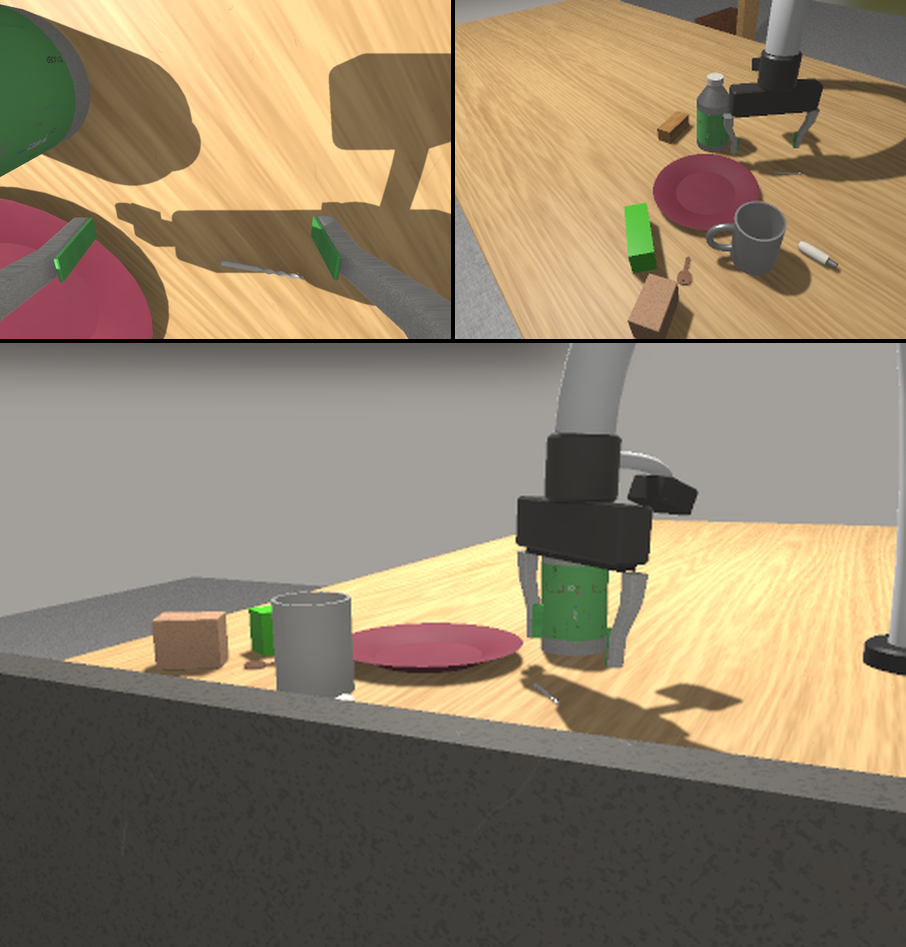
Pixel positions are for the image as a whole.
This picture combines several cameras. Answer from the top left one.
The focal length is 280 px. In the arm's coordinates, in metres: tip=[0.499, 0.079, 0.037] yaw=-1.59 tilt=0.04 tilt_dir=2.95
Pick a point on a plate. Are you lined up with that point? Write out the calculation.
Plate: at (77, 300)
Going straight down, the gripper lands at: (206, 202)
Gap right in the image: about -0.089 m
Gap up in the image: about -0.072 m
Image right, in the arm's axes = (cos(yaw), sin(yaw)) = (cos(-1.59), sin(-1.59)) = (-0.019, -1.000)
Image up, in the arm's axes = (-sin(yaw), cos(yaw)) = (1.000, -0.019)
Move = gap right * image right + gap up * image up = -0.089 * (-0.019, -1.000) + (-0.072) * (1.000, -0.019) = (-0.070, 0.090) m
Goal = tip + move = (0.499, 0.079) + (-0.070, 0.090) = (0.429, 0.169) m
Distance to move = sqrt((-0.070)^2 + 0.090^2) = 0.114 m
Lined up (within 0.02 m)? 0.114 >= 0.02, so no
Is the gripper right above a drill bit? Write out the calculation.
Drill bit: at (259, 269)
Going straight down, the gripper lands at: (206, 202)
Gap right in the image: about 0.032 m
Gap up in the image: about -0.047 m
Image right, in the arm's axes = (cos(yaw), sin(yaw)) = (cos(-1.59), sin(-1.59)) = (-0.019, -1.000)
Image up, in the arm's axes = (-sin(yaw), cos(yaw)) = (1.000, -0.019)
Move = gap right * image right + gap up * image up = 0.032 * (-0.019, -1.000) + (-0.047) * (1.000, -0.019) = (-0.048, -0.031) m
Goal = tip + move = (0.499, 0.079) + (-0.048, -0.031) = (0.451, 0.048) m
Distance to move = sqrt((-0.048)^2 + (-0.031)^2) = 0.057 m
Lined up (within 0.02 m)? 0.057 >= 0.02, so no
